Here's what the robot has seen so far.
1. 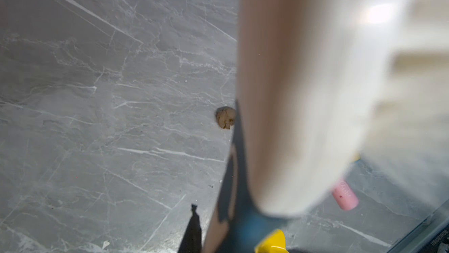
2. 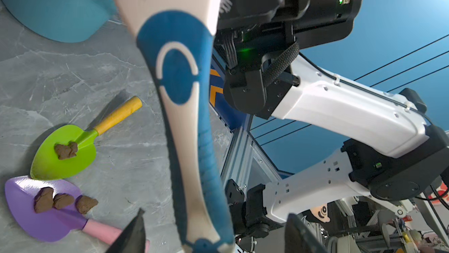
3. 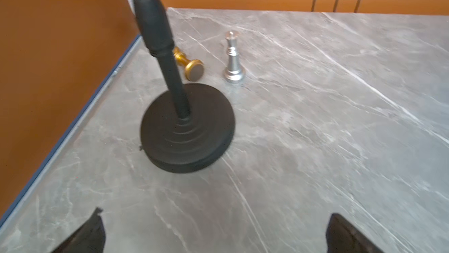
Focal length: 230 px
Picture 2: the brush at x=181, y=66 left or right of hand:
left
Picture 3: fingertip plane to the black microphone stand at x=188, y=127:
5.9 inches
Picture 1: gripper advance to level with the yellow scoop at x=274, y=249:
4.4 inches
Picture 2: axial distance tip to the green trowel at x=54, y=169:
7.5 inches
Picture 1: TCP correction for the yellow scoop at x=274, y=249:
2.8 inches to the right and 7.9 inches down
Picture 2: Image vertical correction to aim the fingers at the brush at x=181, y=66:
up
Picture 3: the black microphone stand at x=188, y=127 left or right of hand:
left
